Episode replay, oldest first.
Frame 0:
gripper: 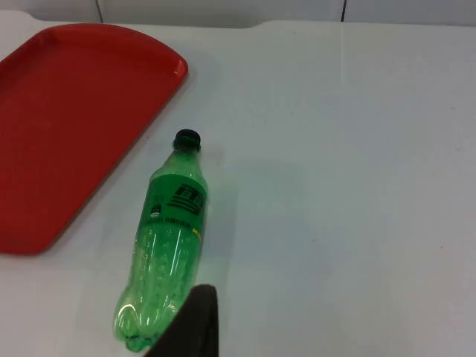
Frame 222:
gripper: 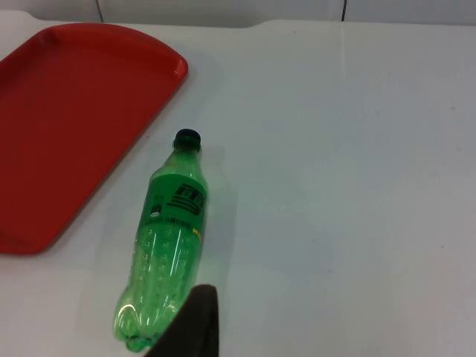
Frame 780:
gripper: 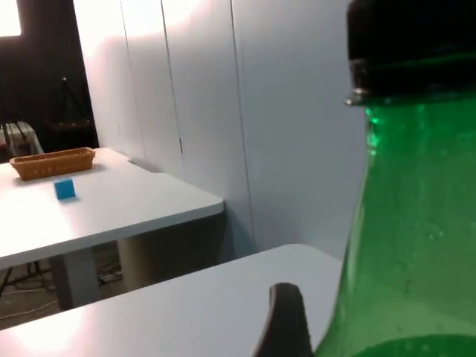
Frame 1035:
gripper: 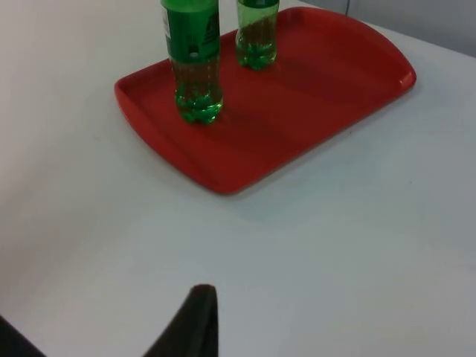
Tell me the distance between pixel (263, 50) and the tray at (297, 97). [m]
0.087 m.

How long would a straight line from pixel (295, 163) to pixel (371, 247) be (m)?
0.137 m.

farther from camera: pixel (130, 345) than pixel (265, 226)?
No.

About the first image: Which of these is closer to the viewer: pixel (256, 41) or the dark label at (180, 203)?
The dark label at (180, 203).

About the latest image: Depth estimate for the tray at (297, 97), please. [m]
0.617 m.

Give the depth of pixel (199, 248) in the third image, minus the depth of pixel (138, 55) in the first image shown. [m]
0.653 m.

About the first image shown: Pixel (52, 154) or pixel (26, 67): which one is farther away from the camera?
Pixel (26, 67).

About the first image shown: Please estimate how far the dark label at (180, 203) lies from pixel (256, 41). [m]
0.371 m.

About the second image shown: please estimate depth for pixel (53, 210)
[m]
0.490 m.

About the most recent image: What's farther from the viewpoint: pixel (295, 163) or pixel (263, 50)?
Pixel (263, 50).

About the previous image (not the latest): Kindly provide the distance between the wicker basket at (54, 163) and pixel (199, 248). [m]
0.723 m.

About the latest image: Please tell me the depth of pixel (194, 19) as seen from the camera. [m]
0.470 m.

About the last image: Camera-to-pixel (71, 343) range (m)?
0.403 m.

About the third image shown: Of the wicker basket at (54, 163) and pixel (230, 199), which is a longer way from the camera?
The wicker basket at (54, 163).

